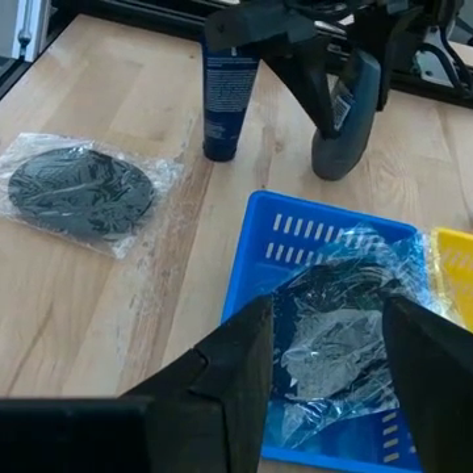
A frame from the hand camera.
The axial distance from the jaws to the roll-on at (x=338, y=133) is 23.9 centimetres.
The planar move that aligns the end effector with the roll-on at (x=338, y=133) is 2.9 centimetres right and 1.6 centimetres up.
